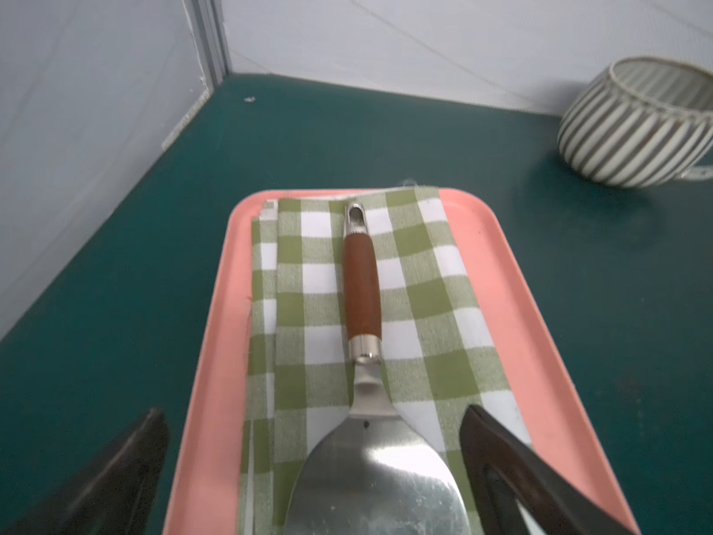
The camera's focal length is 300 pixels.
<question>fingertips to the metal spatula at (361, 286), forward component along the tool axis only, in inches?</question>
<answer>The metal spatula at (361, 286) is 4.0 in ahead.</answer>
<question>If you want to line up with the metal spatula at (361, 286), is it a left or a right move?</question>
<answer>My answer: right.</answer>
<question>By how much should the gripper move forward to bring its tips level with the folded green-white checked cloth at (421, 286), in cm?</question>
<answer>11.6 cm along the approach axis.</answer>
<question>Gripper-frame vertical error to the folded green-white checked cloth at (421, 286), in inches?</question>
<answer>Shift 0.9 in down.</answer>
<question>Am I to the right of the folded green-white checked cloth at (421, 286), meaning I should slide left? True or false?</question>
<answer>false</answer>
